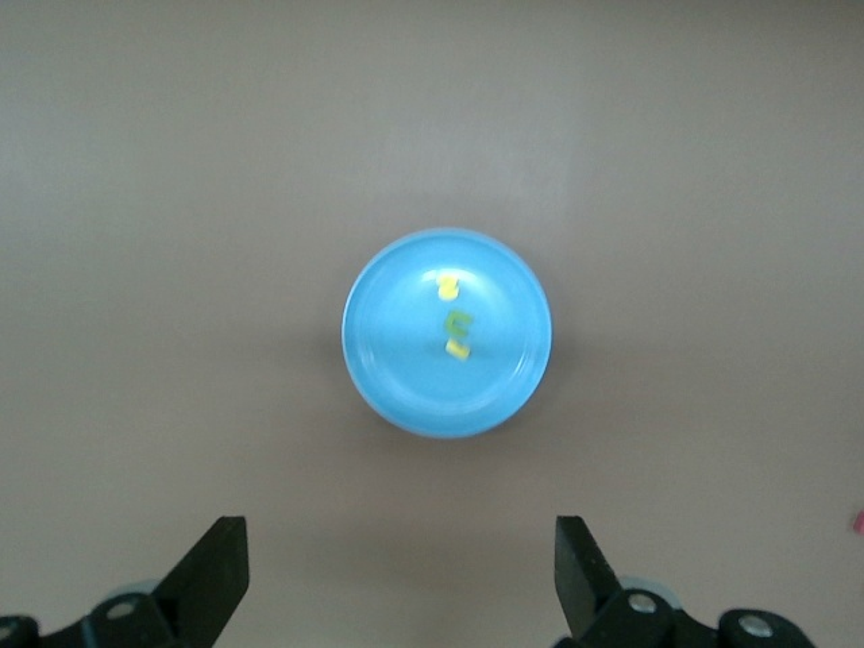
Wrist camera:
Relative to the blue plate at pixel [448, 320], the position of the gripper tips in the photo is lower.
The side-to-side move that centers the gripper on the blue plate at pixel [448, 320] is 0.9 inches to the right.
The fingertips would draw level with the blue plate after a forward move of 13.6 inches.
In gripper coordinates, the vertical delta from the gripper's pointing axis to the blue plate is 1.6 inches up.
